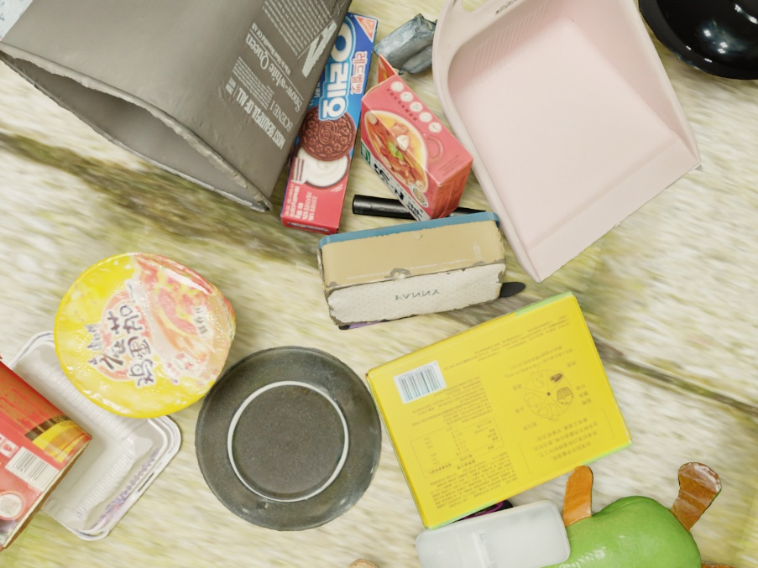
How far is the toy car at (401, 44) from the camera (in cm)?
71.3
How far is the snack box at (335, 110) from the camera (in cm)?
73.4
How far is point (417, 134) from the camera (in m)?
0.677
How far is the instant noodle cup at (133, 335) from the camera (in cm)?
68.1
